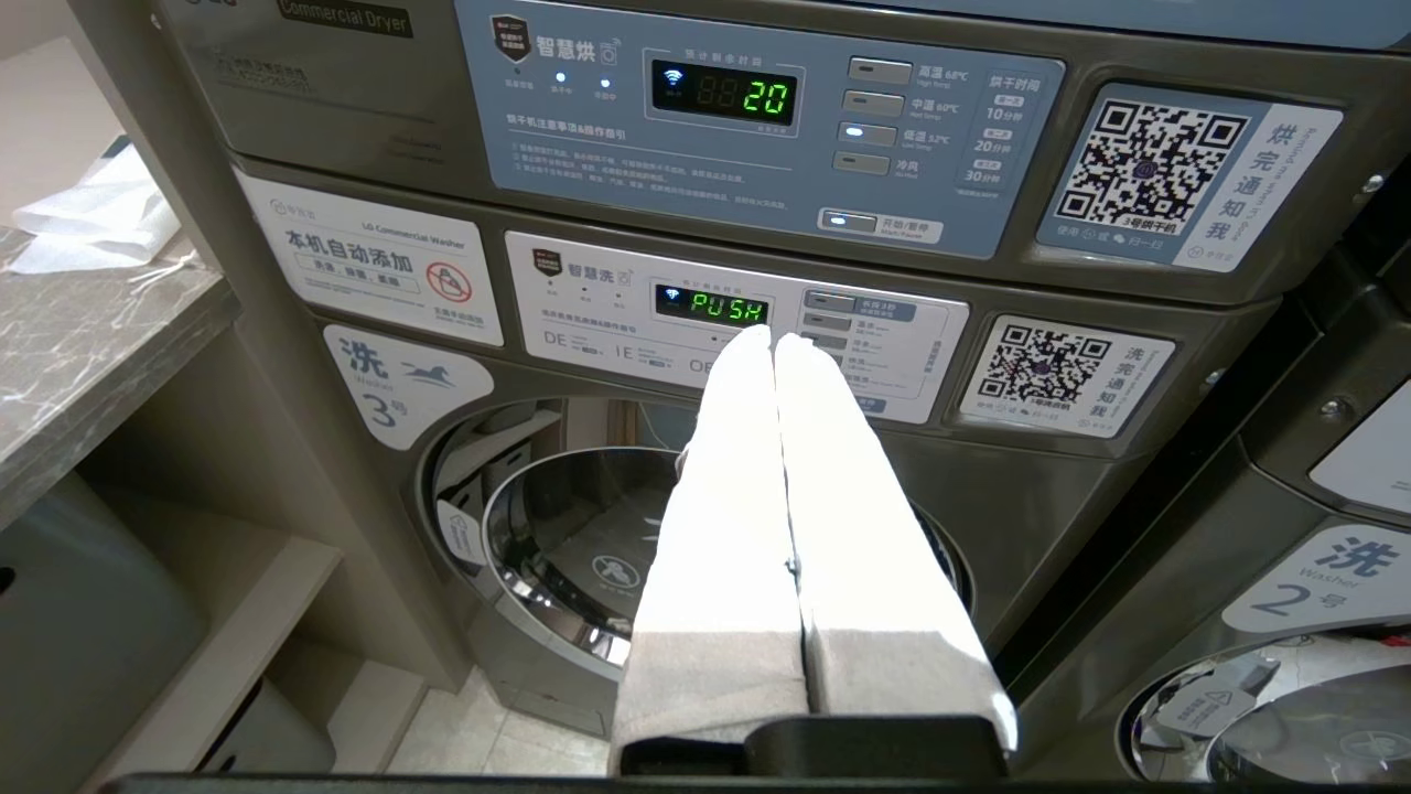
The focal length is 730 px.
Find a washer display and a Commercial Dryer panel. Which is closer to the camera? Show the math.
Washer display: pixel (710, 306), depth ≈ 44.0 cm
Commercial Dryer panel: pixel (762, 122), depth ≈ 34.8 cm
Depths: 34.8 < 44.0
Answer: Commercial Dryer panel
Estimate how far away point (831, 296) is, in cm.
41.9
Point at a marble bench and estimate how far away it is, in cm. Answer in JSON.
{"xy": [76, 352], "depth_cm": 50.7}
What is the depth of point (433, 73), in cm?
36.5
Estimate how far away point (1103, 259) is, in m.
0.375
